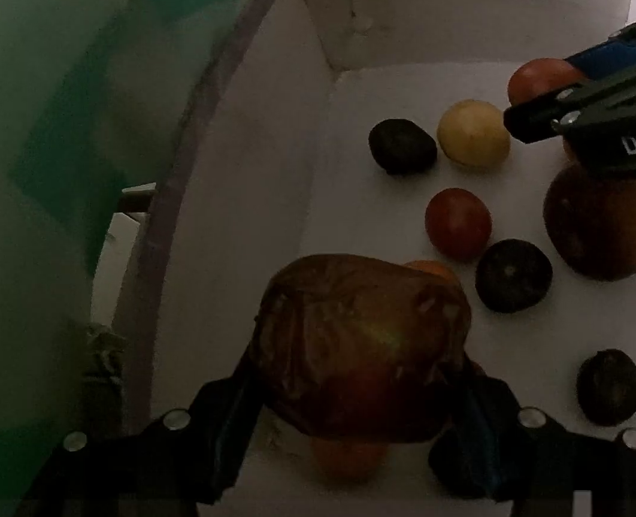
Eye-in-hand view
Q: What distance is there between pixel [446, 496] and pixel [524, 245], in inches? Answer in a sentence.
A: Pixel [446, 496] and pixel [524, 245] sit about 5.1 inches from each other.
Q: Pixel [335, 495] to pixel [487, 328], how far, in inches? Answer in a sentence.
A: A string stretched from pixel [335, 495] to pixel [487, 328] would measure 4.6 inches.
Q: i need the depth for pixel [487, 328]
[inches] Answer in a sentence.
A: The range from the camera to pixel [487, 328] is 6.7 inches.
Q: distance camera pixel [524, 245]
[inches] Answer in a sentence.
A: The camera sees pixel [524, 245] at a depth of 6.2 inches.
